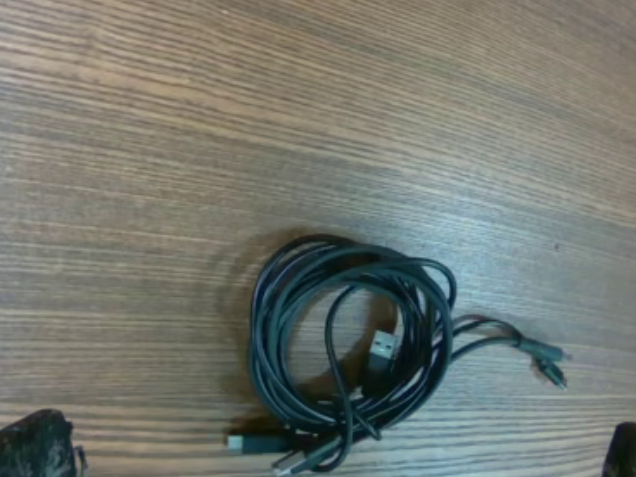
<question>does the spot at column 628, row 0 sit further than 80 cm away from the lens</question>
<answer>no</answer>
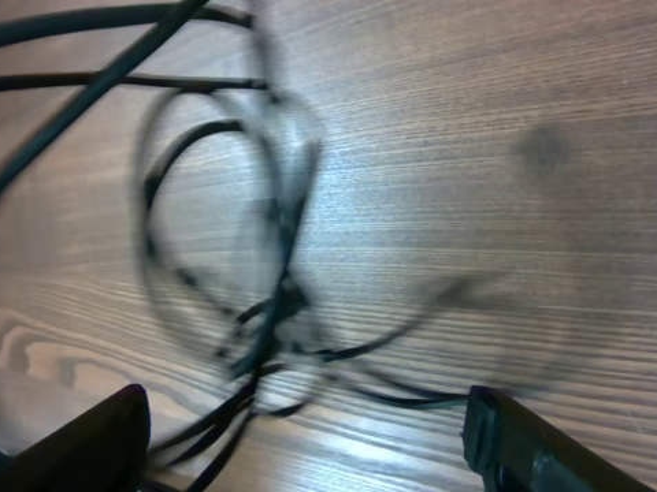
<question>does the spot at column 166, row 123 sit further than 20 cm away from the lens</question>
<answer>yes</answer>
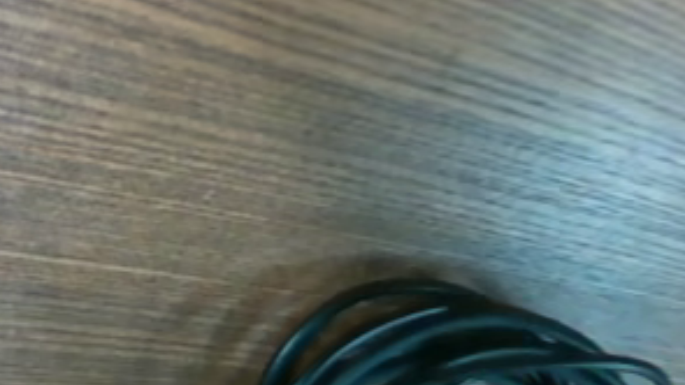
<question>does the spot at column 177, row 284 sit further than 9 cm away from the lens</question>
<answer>yes</answer>
